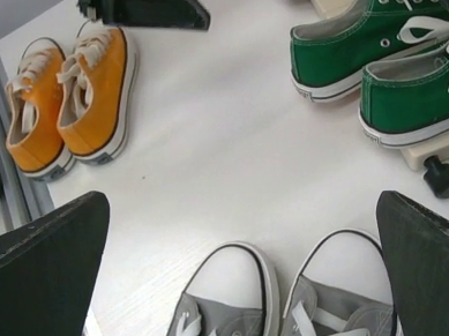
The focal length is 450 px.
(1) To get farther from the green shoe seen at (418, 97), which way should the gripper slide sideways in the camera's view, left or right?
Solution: left
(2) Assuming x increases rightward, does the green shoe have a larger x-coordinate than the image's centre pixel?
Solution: yes
